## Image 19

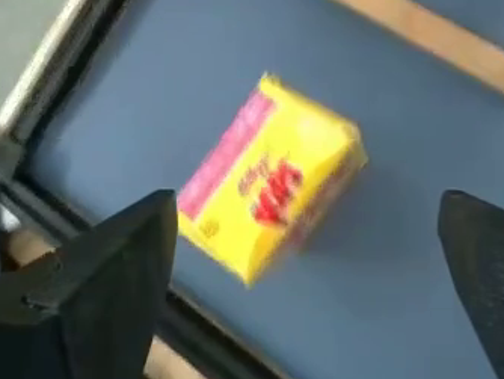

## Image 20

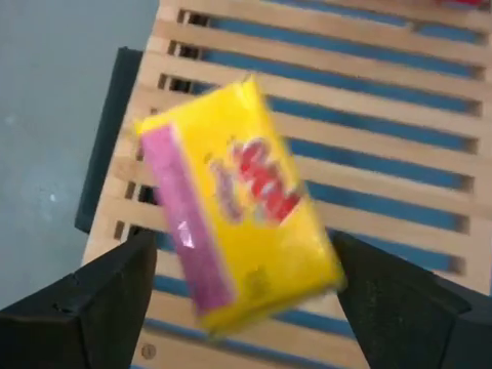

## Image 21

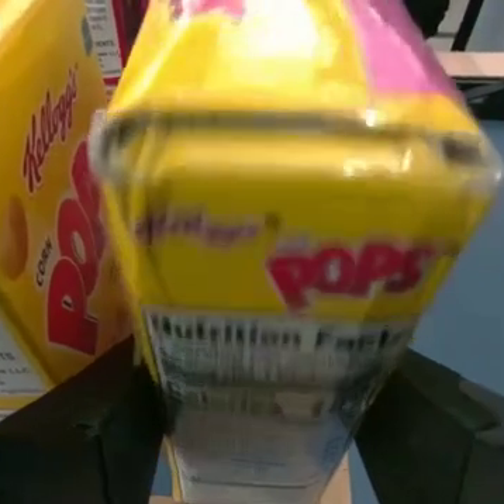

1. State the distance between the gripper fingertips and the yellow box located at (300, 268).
62 mm.
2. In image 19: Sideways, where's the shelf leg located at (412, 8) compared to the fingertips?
Right: 72 mm.
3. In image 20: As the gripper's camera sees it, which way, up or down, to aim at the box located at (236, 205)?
Up.
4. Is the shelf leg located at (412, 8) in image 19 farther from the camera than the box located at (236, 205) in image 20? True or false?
True.
